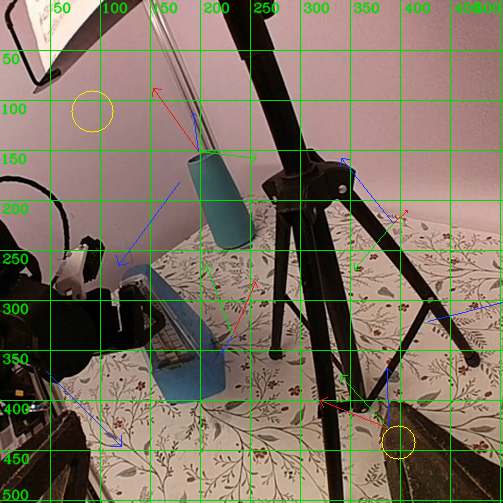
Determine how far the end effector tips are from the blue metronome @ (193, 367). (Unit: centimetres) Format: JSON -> {"value_cm": 37.3}
